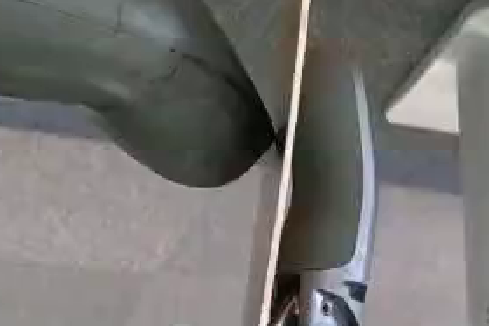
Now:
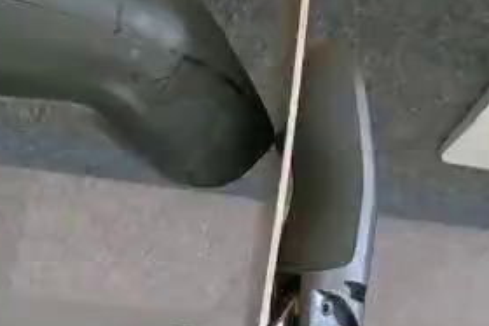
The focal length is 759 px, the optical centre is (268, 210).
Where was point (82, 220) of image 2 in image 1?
[30, 177]
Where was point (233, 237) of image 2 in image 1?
[181, 196]
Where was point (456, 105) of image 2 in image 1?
[400, 64]
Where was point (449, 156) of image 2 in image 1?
[393, 115]
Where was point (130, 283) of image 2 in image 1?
[78, 242]
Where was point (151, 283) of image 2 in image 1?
[99, 242]
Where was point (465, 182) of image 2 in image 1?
[409, 143]
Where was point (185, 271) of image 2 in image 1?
[134, 229]
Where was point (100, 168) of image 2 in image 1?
[48, 123]
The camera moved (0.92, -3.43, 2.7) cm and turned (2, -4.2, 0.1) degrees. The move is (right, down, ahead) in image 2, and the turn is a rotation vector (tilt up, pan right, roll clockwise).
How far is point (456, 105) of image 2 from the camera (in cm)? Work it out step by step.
In image 1: (400, 64)
Lens distortion: small
With the camera's turn undone = (400, 64) rotated by (-2, 4.2, -0.1) degrees = (457, 89)
Parallax in y = 89 - 105 = -16 px
Pixels from centre = 89 - 210 = -121 px
Depth = (focal length * move down - pixels from centre * move ahead) / parallax = (759 * (-3.43) - (-121) * 2.7) / (-16) = (-2603.37 - (-326.7)) / (-16) = -2276.67 / (-16) = 142.3 cm
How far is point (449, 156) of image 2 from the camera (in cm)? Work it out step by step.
In image 1: (393, 115)
Lens distortion: small
With the camera's turn undone = (393, 115) rotated by (-2, 4.2, -0.1) degrees = (450, 140)
Parallax in y = 140 - 156 = -16 px
Pixels from centre = 140 - 210 = -70 px
Depth = (focal length * move down - pixels from centre * move ahead) / parallax = (759 * (-3.43) - (-70) * 2.7) / (-16) = (-2603.37 - (-189)) / (-16) = -2414.37 / (-16) = 150.9 cm
